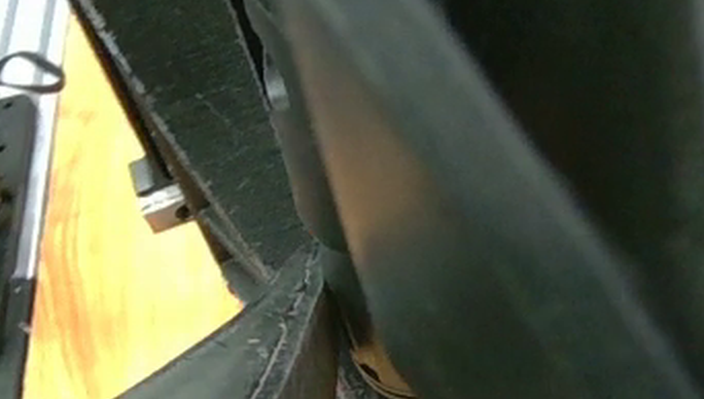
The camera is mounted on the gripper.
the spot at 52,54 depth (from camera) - 61.8 cm
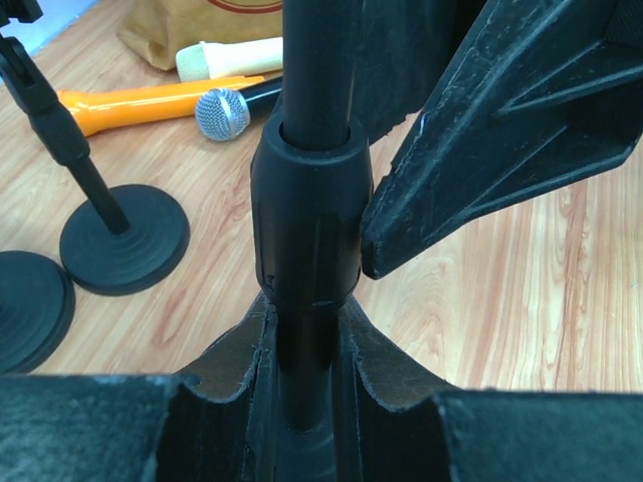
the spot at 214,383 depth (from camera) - 7.1 cm
